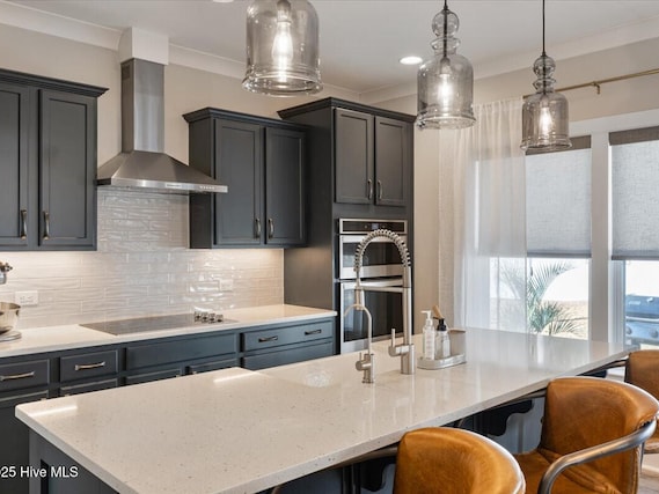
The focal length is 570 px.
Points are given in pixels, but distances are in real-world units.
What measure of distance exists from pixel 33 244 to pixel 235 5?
5.98 ft

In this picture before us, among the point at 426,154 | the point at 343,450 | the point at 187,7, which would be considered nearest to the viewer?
the point at 343,450

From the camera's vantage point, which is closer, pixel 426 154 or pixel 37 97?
pixel 37 97

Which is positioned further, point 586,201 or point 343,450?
point 586,201

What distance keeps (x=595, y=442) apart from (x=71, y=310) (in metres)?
3.13

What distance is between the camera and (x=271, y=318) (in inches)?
158

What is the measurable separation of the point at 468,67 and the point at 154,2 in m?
2.17

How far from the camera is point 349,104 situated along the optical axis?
4435 millimetres

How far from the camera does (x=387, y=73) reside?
15.7 feet

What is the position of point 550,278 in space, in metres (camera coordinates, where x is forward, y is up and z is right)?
(4.23, -0.23, 1.65)

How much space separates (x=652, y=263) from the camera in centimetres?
375

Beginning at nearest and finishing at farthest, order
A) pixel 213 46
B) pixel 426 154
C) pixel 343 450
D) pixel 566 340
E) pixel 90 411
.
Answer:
pixel 343 450, pixel 90 411, pixel 566 340, pixel 213 46, pixel 426 154

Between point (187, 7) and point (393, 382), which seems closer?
point (393, 382)

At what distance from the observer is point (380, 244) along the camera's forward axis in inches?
187

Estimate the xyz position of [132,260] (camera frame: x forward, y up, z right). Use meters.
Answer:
(3.99, -0.10, -1.36)

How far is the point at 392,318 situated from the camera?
4.89m

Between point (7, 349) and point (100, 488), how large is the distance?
70.1 inches

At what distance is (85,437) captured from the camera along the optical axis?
4.89 feet

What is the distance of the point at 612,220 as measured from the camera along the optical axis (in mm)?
3924

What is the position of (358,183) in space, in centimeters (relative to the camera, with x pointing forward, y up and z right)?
(454, 51, 23)

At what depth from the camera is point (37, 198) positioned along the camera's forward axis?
331 cm

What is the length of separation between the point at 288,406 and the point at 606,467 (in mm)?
1022

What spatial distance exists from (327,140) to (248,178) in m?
0.68
